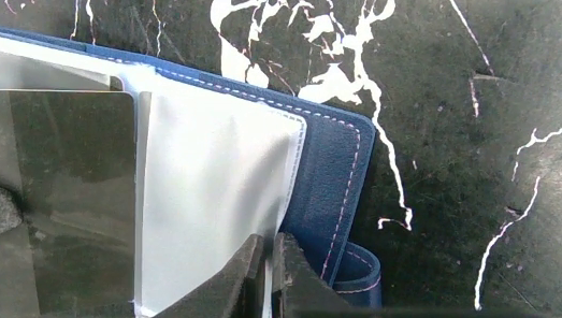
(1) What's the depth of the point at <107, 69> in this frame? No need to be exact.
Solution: Along the camera's viewing axis, the point at <107, 69> is 15 centimeters out.
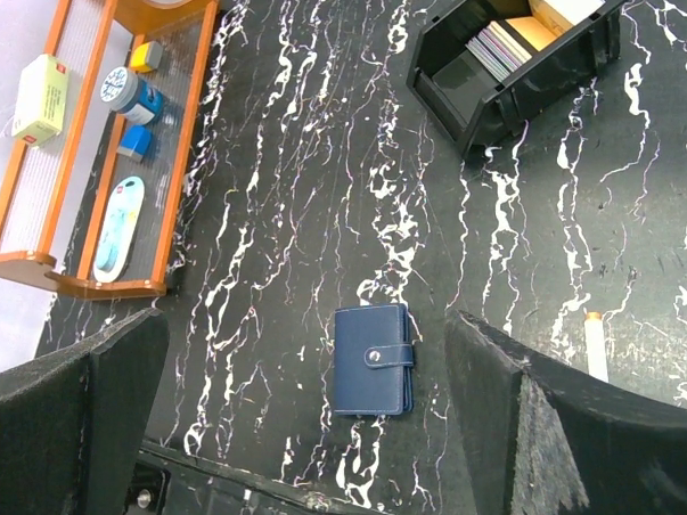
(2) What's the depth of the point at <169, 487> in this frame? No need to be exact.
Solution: Along the camera's viewing axis, the point at <169, 487> is 56 centimeters out.
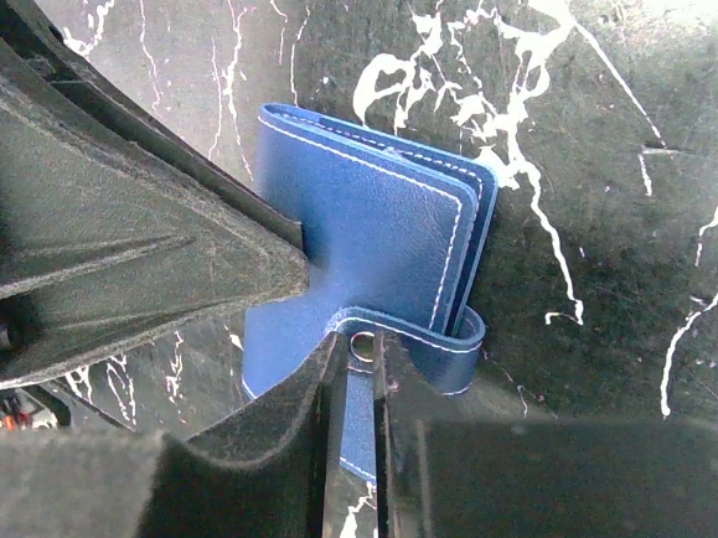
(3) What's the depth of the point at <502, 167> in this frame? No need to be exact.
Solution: Along the camera's viewing axis, the point at <502, 167> is 14 centimeters out.
